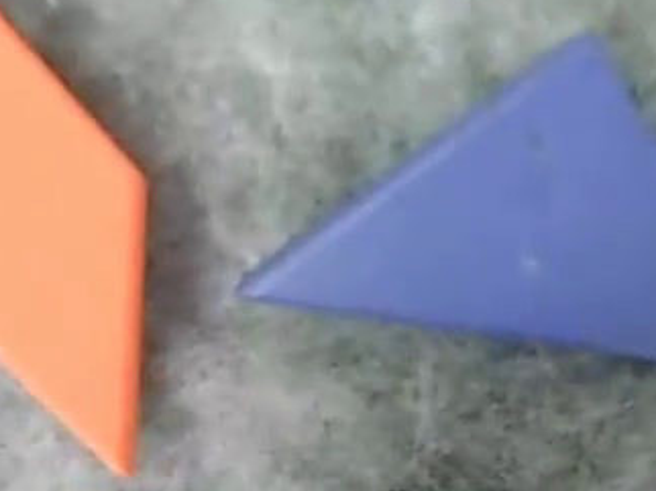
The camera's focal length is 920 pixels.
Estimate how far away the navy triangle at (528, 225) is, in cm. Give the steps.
Actual size ≈ 3.1 cm
Edges: (512, 338), (555, 50)
Size in the image = √((555 − 512)² + (338 − 50)²) = 291 px
Depth = focal length × actual size ÷ size in the image = 920 × 3.1 ÷ 291 = 9.8 cm
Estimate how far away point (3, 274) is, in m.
0.100
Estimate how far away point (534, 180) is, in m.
0.100
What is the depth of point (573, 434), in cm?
12.2
